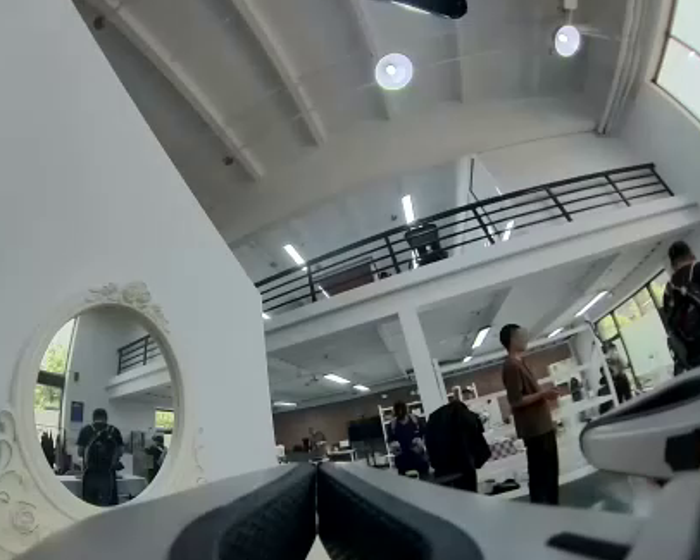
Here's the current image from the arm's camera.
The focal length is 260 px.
Operator: i need the depth for the spot at <361, 143>
A) 192.5 centimeters
B) 308.7 centimeters
C) 495.2 centimeters
Robot: C)
Operator: what is distance of the spot at <140, 329> to the camera
A) 229.2 centimeters
B) 154.4 centimeters
C) 70.0 centimeters
D) 104.0 centimeters
Robot: C)
Operator: What is the depth value of the spot at <192, 502>?
A) 5.0 centimeters
B) 2.4 centimeters
Robot: A)
Operator: What's the depth of the spot at <159, 331> in this frame?
A) 39.8 centimeters
B) 21.8 centimeters
C) 72.4 centimeters
Robot: C)
Operator: Estimate depth: the spot at <252, 247>.
A) 557.5 centimeters
B) 892.4 centimeters
Robot: A)
